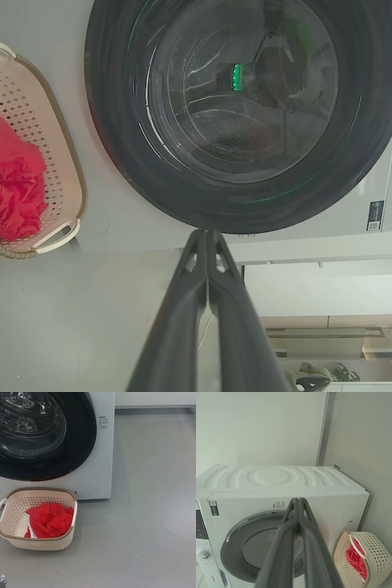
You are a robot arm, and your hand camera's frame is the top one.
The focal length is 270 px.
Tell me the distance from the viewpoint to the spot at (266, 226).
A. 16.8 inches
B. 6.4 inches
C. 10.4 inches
A
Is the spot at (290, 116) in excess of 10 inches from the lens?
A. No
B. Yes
B
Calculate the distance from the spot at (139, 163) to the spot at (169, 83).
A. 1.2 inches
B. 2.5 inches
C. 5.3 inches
C
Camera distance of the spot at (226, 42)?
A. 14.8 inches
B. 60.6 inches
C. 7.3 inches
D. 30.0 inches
A
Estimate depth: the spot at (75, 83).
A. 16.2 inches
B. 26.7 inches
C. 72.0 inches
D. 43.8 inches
A
